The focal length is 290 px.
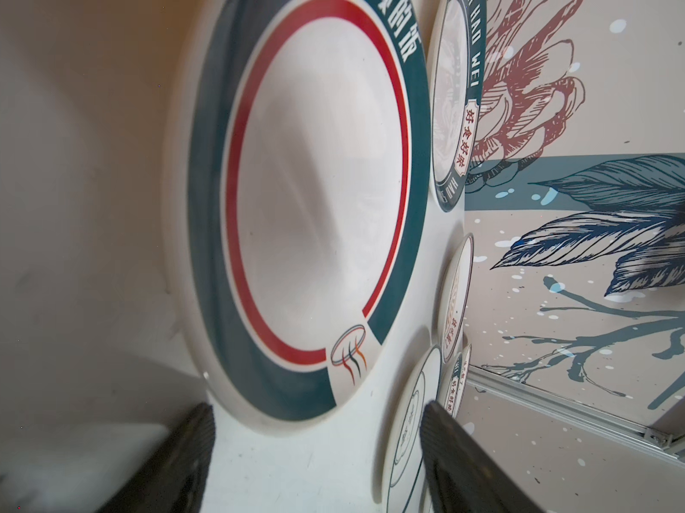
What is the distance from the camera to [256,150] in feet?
0.30

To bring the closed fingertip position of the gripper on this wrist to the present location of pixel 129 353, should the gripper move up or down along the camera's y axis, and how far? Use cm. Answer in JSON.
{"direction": "up", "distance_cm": 2.6}

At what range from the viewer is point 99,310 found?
6.1 cm

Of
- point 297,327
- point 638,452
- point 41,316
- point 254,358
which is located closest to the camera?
point 41,316

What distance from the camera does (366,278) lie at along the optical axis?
0.17 metres

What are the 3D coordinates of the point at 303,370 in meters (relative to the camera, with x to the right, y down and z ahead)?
(-0.017, 0.046, 0.124)

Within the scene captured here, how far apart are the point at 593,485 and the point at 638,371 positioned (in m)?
0.27

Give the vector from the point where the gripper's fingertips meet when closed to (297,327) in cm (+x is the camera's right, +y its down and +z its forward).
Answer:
(-1.0, -2.0, 2.9)

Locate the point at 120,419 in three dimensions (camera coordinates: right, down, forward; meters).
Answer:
(-0.057, 0.039, 0.069)

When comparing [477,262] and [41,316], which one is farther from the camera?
[477,262]

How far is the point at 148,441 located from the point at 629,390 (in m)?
0.88

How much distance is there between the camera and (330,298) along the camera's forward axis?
0.484ft

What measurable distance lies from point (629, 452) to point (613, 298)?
44.3 cm

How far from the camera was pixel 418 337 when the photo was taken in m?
0.35

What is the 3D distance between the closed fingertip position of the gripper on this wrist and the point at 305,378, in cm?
3.0

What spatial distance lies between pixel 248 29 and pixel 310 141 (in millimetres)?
48

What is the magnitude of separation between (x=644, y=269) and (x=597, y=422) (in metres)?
0.48

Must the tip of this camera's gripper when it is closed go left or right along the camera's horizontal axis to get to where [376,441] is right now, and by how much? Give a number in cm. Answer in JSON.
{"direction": "right", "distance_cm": 4.0}

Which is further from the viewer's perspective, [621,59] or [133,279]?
[621,59]

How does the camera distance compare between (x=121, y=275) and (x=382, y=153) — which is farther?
(x=382, y=153)

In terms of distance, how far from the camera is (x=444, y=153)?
0.954 feet

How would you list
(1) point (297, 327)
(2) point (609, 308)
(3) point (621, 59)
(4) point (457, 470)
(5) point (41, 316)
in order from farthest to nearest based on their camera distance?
(2) point (609, 308), (3) point (621, 59), (1) point (297, 327), (4) point (457, 470), (5) point (41, 316)

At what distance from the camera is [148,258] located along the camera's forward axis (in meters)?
0.07

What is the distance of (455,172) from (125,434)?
0.32 m

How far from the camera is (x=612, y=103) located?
1.067 ft

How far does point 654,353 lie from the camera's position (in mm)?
560

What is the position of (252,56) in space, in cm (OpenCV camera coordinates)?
(-2.4, -5.0, 7.4)
